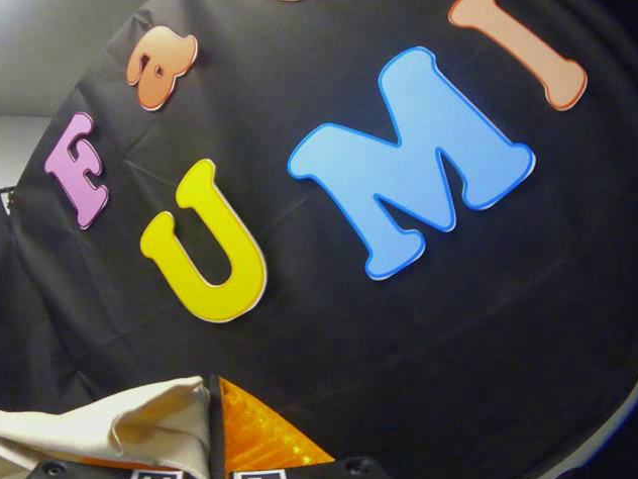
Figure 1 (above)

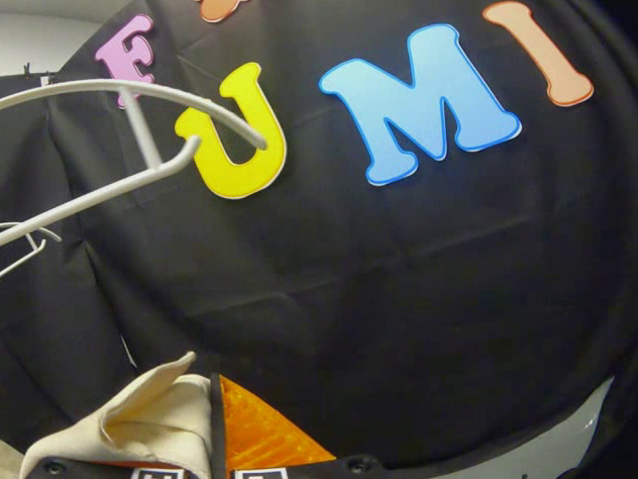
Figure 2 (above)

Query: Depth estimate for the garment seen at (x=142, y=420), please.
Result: The garment seen at (x=142, y=420) is at a depth of 8.1 cm.
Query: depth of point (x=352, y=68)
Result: The depth of point (x=352, y=68) is 58.6 cm.
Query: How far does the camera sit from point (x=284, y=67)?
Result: Point (x=284, y=67) has a depth from the camera of 63.0 cm.
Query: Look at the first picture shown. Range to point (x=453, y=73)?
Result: In camera coordinates, point (x=453, y=73) has a depth of 43.6 cm.
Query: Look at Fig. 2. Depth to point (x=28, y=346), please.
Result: Point (x=28, y=346) is at a depth of 66.9 cm.
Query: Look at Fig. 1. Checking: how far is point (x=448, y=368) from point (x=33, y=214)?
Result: The straight-line distance between point (x=448, y=368) and point (x=33, y=214) is 124.1 cm.
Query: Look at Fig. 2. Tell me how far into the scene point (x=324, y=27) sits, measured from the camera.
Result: The distance between the camera and point (x=324, y=27) comes out to 57.7 cm.
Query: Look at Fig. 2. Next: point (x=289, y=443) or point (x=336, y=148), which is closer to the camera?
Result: Of the two, point (x=289, y=443) and point (x=336, y=148), the one nearest the camera is point (x=289, y=443).
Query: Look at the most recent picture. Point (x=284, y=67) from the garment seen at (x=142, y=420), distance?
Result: As the crow flies, point (x=284, y=67) to the garment seen at (x=142, y=420) is 74.3 cm.
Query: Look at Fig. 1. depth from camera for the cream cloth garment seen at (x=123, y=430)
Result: The z-distance from the camera to the cream cloth garment seen at (x=123, y=430) is 7.0 cm.
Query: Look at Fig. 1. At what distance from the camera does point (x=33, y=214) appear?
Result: From where the picture was taken, point (x=33, y=214) is about 75.1 cm away.
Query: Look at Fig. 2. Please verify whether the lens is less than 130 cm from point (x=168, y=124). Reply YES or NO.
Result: YES
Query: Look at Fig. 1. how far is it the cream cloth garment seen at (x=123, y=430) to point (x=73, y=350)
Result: Taking depth into account, the cream cloth garment seen at (x=123, y=430) and point (x=73, y=350) are 93.8 cm apart.
